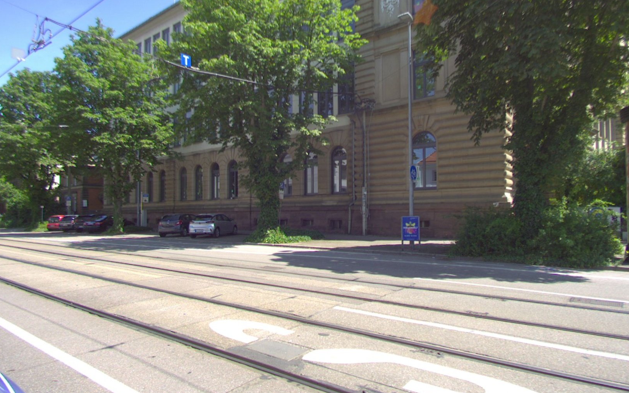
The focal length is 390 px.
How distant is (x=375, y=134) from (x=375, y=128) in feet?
1.11

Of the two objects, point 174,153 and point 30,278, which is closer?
point 30,278

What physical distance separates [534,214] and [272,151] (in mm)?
11499

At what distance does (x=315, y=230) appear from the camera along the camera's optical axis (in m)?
24.4

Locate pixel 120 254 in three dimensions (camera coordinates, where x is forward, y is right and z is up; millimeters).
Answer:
(14457, -7228, -2117)

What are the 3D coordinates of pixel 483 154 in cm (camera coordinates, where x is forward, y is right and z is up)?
(1828, 803, 192)

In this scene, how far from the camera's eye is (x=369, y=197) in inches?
865

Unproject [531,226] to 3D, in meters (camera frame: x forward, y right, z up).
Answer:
(12.06, 6.83, -0.92)

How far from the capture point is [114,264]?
11.6 metres

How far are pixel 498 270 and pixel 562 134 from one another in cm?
536

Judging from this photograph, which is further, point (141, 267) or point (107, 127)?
point (107, 127)

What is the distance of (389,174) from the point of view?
2118 centimetres

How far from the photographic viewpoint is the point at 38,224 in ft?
126

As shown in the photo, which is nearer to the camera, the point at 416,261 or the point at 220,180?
the point at 416,261

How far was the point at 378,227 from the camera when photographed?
70.1 ft

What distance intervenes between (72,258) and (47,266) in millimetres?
2636

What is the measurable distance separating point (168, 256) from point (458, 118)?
577 inches

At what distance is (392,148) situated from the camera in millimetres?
21129

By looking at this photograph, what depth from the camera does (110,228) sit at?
104 feet

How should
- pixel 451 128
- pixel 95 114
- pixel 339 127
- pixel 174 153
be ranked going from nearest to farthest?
pixel 451 128, pixel 339 127, pixel 95 114, pixel 174 153

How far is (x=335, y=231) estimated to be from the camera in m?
23.7

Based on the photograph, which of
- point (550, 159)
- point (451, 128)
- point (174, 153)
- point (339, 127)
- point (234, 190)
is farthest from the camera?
point (234, 190)

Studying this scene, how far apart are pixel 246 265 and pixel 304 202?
46.9 ft
